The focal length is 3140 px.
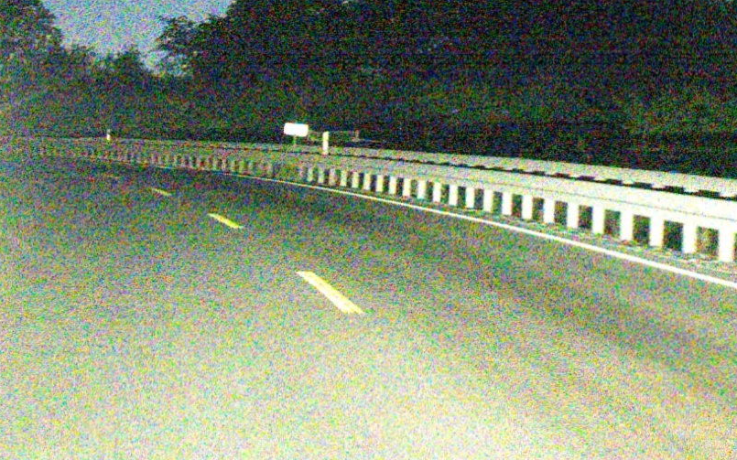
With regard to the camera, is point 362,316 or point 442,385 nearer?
point 442,385

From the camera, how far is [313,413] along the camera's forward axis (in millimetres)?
15695

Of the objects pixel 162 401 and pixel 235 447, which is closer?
pixel 235 447

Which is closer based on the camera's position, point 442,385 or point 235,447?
point 235,447

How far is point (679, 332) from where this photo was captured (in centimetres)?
2188

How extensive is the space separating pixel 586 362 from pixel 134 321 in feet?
13.5

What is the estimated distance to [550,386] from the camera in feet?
57.5

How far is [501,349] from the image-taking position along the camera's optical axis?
65.9 feet

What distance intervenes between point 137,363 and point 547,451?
4.75 meters

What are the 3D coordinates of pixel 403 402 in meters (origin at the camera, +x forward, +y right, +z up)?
(16.42, 0.18, -0.90)

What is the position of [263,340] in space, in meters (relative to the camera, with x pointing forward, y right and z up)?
(20.37, -0.68, -0.72)

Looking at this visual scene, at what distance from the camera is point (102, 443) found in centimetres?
1417

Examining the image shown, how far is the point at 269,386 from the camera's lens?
17.2 meters

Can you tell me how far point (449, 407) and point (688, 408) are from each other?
127cm

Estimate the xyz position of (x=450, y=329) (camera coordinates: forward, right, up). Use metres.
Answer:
(21.59, 0.56, -0.68)

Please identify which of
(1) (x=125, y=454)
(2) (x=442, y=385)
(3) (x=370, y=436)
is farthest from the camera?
(2) (x=442, y=385)

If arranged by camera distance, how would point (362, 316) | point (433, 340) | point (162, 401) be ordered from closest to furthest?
point (162, 401), point (433, 340), point (362, 316)

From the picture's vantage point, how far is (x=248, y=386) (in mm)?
17202

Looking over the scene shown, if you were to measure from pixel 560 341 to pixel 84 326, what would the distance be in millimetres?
3378

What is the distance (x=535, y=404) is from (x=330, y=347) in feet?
12.5

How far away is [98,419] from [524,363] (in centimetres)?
436

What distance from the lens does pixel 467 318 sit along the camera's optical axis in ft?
75.6

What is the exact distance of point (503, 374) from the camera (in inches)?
719
